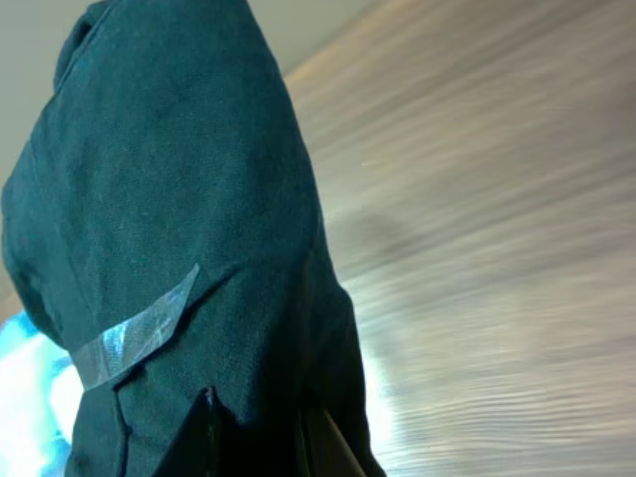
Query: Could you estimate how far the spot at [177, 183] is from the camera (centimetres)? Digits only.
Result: 10.7
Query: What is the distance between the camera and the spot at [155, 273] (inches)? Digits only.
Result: 4.1
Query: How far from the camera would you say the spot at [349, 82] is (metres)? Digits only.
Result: 0.443
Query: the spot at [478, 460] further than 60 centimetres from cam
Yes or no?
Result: No.
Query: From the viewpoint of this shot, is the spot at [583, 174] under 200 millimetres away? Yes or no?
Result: No.
